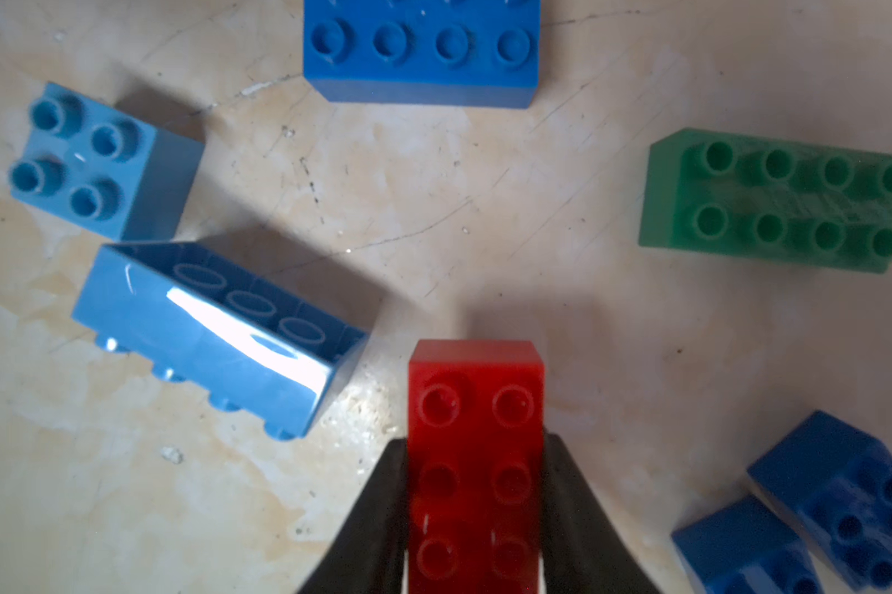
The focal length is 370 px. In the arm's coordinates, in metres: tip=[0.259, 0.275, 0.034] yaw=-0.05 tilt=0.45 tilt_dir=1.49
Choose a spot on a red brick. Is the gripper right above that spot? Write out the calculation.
Red brick: at (475, 389)
Going straight down, the gripper lands at: (471, 469)
Gap right in the image ≈ 0.001 m
Gap up in the image ≈ 0.023 m
Image right, in the arm's axes = (cos(yaw), sin(yaw)) = (cos(-0.05), sin(-0.05)) = (0.999, -0.050)
Image up, in the arm's axes = (-sin(yaw), cos(yaw)) = (0.050, 0.999)
Move = gap right × image right + gap up × image up = 0.001 × (0.999, -0.050) + 0.023 × (0.050, 0.999) = (0.002, 0.023) m
New position = tip + move = (0.259, 0.275) + (0.002, 0.023) = (0.261, 0.298) m
Distance to move = √(0.002² + 0.023²) = 0.023 m
Lined up (within 0.02 m)? 0.023 ≥ 0.02, so no
